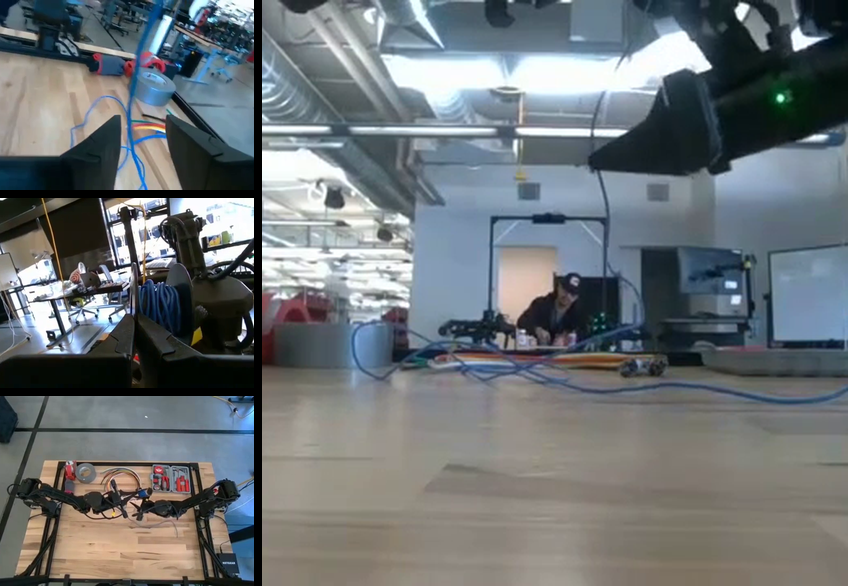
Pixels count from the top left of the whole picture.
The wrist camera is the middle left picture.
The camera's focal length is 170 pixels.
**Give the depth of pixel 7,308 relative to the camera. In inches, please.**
150.1 in

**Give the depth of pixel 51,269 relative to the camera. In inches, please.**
139.4 in

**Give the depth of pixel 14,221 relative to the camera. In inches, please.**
138.5 in

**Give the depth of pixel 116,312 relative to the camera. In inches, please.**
126.4 in

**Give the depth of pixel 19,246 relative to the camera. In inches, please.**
143.0 in

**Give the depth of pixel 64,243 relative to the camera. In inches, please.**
134.1 in

